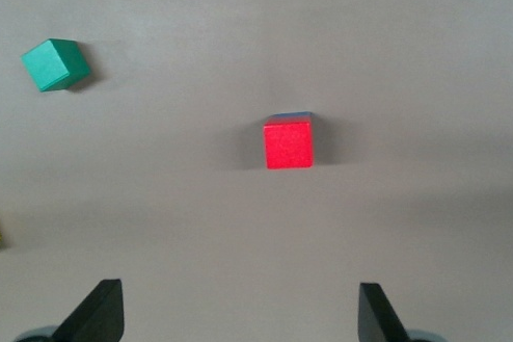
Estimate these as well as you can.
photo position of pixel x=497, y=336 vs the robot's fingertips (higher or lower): lower
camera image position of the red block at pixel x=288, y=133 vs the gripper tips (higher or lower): higher
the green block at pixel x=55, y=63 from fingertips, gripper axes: left: 246 millimeters, then up: 121 millimeters, then forward: 335 millimeters
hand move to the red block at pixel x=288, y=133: right: 31 millimeters, then up: 42 millimeters, then forward: 266 millimeters
